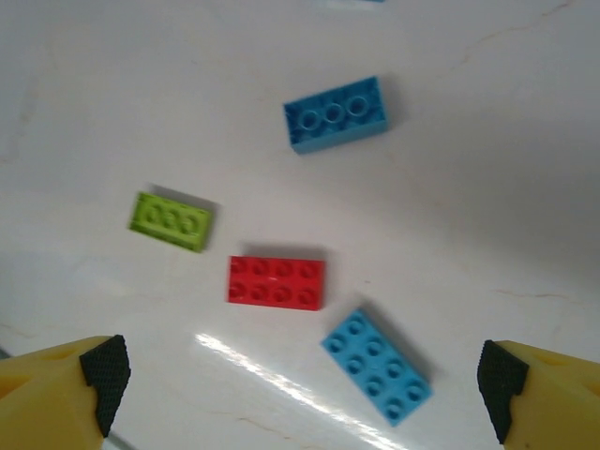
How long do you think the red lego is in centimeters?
6.4 centimetres
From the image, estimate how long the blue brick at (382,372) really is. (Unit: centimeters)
6.2 centimetres
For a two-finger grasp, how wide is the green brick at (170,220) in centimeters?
3.1 centimetres
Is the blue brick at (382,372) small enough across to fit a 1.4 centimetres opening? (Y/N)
N
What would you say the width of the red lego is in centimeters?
3.1 centimetres
